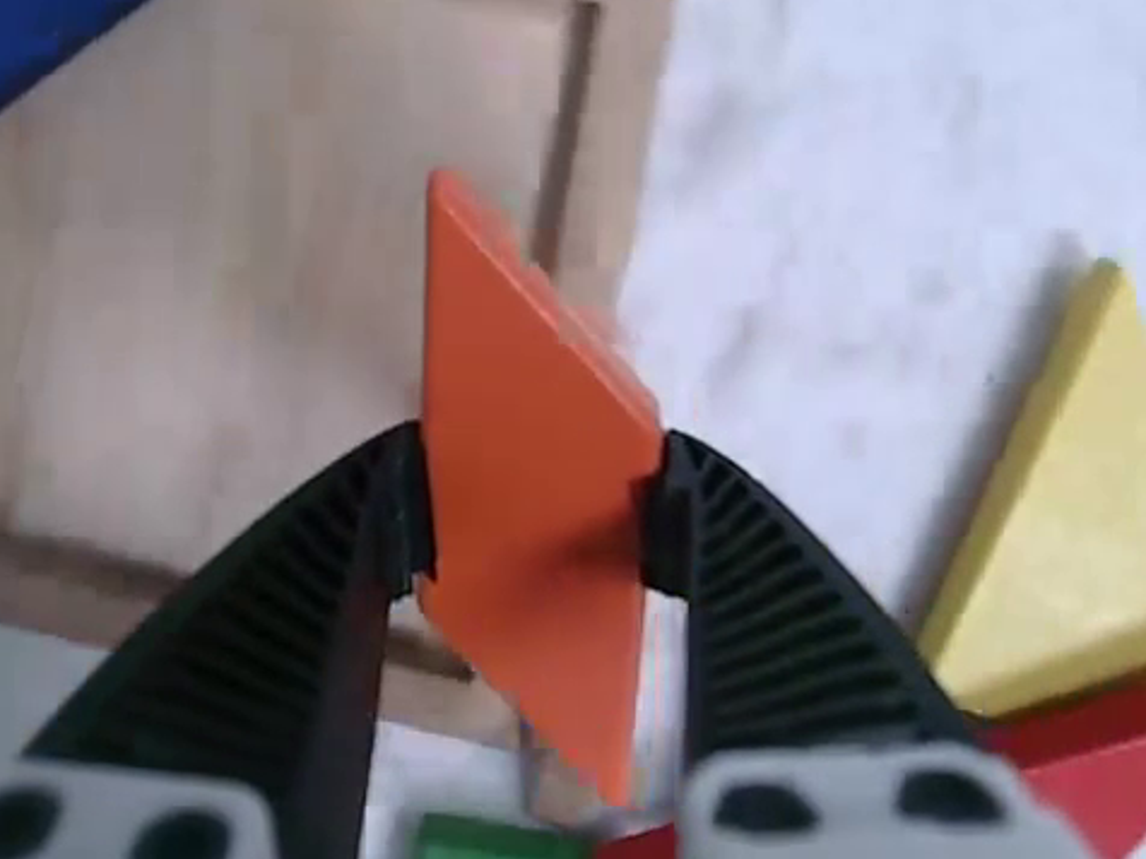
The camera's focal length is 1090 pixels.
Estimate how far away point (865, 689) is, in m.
0.087
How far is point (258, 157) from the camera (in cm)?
17.0
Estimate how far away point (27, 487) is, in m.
0.182
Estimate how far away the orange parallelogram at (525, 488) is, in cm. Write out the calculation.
Real size ~ 2.5 cm
Edge pixels: (430, 485), (641, 492)
Size in pixels = sqrt((641 - 430)**2 + (492 - 485)**2) = 211 px
Distance from the camera = focal length * real size / size in pixels = 1090 * 2.5 / 211 = 12.9 cm
